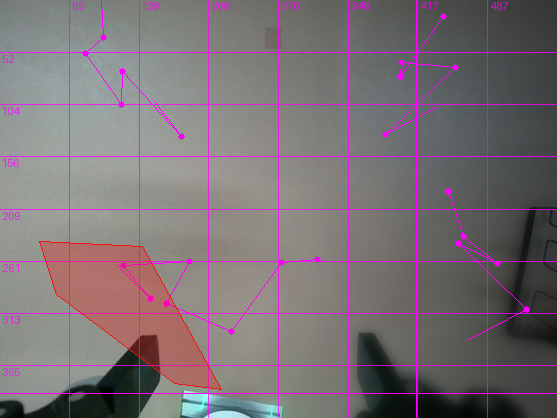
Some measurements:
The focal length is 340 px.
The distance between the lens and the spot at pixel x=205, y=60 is 51.4 cm.
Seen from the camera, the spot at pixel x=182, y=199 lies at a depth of 56.4 cm.
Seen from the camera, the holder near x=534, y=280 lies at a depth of 55.2 cm.
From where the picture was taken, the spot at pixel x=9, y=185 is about 57.8 cm away.
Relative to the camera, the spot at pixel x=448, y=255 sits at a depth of 55.5 cm.
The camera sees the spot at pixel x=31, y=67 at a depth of 53.4 cm.
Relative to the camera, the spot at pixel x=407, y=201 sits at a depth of 54.1 cm.
